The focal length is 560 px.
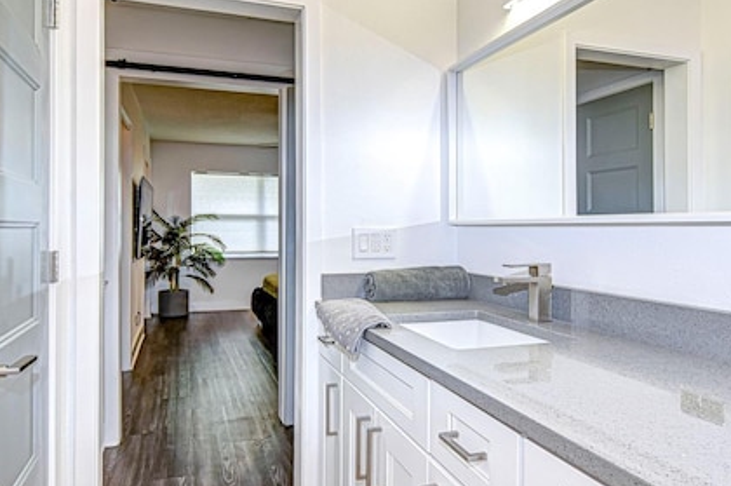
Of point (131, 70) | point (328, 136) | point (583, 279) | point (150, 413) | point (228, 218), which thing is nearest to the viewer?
point (583, 279)

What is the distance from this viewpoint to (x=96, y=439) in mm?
1950

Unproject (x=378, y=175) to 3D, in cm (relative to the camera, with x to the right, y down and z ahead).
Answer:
(5, -27, 220)

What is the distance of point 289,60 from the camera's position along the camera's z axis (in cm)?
299

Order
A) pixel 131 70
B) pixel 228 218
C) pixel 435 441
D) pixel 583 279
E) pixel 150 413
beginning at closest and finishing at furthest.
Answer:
1. pixel 435 441
2. pixel 583 279
3. pixel 131 70
4. pixel 150 413
5. pixel 228 218

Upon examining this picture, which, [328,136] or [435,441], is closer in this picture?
[435,441]

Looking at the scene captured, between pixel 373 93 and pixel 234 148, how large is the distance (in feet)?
19.8

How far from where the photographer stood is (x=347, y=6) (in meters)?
2.15

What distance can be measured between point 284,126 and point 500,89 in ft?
4.76

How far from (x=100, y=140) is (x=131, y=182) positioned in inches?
117

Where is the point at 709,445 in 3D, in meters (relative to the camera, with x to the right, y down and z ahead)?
(0.45, 0.27, 0.74)

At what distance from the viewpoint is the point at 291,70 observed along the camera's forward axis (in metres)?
3.01

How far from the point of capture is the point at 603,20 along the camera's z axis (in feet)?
5.09

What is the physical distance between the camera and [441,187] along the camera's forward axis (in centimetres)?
230

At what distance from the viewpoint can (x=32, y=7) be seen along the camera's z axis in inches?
57.7

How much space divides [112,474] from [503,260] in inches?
83.1

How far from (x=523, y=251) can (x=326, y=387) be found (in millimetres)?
853

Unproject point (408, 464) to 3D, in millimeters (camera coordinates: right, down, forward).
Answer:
(102, 522, 1346)

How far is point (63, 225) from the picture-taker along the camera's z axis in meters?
1.74

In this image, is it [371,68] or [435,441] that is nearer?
[435,441]

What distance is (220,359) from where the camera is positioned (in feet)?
16.5

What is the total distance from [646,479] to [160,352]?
5.23 meters
